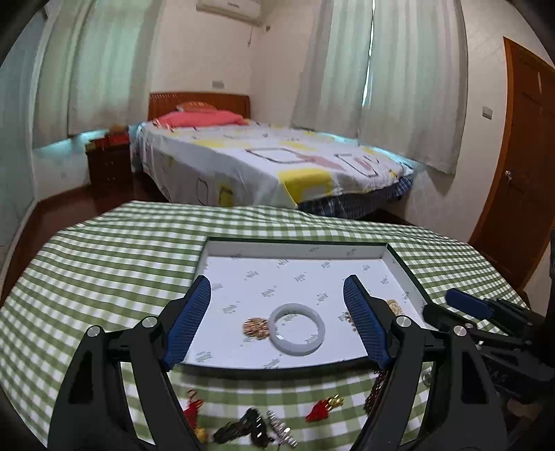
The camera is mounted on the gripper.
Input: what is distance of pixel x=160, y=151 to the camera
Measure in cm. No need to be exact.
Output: ~116 cm
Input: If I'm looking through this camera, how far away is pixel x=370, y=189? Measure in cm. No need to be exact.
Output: ~94 cm
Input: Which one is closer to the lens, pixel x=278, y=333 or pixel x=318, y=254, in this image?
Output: pixel x=278, y=333
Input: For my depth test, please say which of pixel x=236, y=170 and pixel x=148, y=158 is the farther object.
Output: pixel x=148, y=158
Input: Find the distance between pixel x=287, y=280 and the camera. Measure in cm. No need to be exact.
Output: ~31 cm
